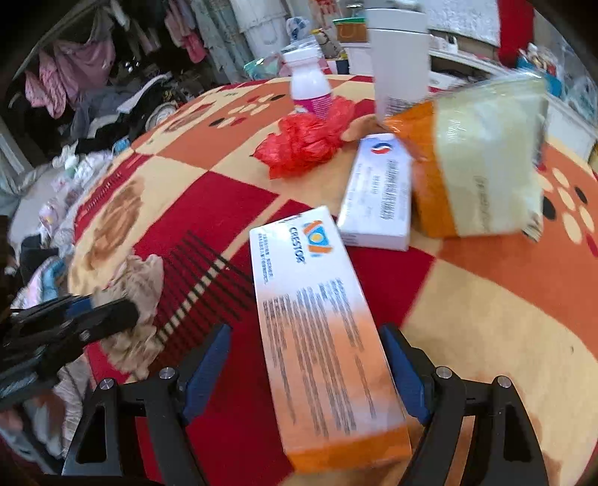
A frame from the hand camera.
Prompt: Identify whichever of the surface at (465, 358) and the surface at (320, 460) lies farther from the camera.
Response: The surface at (465, 358).

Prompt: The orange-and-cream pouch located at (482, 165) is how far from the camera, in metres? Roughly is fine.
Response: 0.07 meters.

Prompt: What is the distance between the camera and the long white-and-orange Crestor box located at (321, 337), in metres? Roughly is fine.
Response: 0.10 meters.

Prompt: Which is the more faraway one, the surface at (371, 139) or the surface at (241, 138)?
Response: The surface at (241, 138).

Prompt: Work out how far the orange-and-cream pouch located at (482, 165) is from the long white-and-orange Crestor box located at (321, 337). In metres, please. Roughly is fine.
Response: 0.11 meters.

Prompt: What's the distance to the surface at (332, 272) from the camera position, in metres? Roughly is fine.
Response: 0.12 meters.

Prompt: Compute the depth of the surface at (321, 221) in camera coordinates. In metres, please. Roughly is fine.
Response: 0.14 meters.

